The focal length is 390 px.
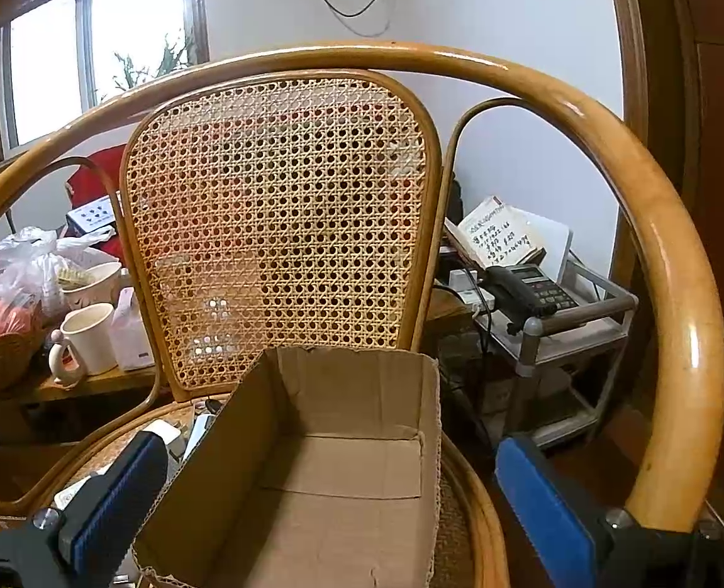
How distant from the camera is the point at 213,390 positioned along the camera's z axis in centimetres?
46.2

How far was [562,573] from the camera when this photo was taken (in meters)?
0.06

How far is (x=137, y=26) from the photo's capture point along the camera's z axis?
1.54 metres

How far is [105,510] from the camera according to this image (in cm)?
6.3

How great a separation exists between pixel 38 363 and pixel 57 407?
136 millimetres

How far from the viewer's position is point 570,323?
621 mm

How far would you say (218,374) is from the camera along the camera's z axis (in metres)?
0.46

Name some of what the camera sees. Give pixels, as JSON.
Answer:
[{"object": "phone", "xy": [528, 288]}]

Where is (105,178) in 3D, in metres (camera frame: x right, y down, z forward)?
(-0.318, -0.154, 0.398)

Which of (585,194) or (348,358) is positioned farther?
(585,194)

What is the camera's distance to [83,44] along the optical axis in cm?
146.1

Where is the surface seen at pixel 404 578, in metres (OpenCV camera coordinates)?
(0.036, 0.206, 0.227)

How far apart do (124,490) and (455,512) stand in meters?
0.29

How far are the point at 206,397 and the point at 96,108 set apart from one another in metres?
0.41

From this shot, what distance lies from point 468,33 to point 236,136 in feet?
4.09

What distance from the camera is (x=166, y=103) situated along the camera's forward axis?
39.1 cm

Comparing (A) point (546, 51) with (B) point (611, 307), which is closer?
(B) point (611, 307)

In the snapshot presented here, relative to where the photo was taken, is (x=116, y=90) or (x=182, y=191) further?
(x=116, y=90)
